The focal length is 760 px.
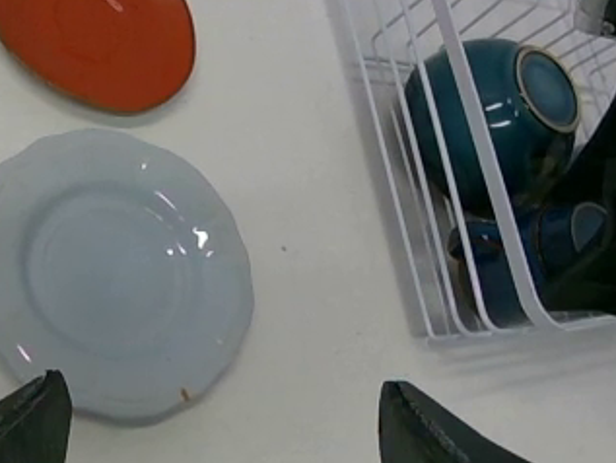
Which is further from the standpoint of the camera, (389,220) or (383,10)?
(383,10)

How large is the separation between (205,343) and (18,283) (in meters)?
0.10

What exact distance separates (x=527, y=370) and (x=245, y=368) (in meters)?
0.22

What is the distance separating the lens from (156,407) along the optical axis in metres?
0.37

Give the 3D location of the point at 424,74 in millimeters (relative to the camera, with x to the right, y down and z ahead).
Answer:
(71, -96, 488)

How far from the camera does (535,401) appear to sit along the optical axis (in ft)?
1.72

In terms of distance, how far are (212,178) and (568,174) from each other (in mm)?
208

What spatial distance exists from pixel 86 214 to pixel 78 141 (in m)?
0.04

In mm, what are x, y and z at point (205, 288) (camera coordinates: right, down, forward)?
(-57, 32, 416)

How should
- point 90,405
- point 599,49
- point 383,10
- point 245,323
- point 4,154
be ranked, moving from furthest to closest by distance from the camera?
1. point 599,49
2. point 383,10
3. point 245,323
4. point 4,154
5. point 90,405

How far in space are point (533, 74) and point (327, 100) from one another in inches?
5.12

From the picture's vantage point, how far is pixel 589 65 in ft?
2.35

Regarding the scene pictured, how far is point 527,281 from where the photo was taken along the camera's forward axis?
0.39 m

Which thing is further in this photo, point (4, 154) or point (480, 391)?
point (480, 391)

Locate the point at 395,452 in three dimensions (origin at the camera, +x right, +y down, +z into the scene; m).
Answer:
(0.016, 0.041, 0.139)

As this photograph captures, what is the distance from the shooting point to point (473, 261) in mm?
472

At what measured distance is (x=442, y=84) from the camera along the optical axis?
503 mm

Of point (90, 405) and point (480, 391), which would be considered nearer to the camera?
point (90, 405)

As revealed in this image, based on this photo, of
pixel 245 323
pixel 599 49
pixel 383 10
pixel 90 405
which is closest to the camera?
pixel 90 405

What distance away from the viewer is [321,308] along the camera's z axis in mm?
455

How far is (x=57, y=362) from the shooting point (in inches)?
13.96

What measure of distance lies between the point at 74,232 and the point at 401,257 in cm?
21.8

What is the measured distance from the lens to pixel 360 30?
56.5 centimetres
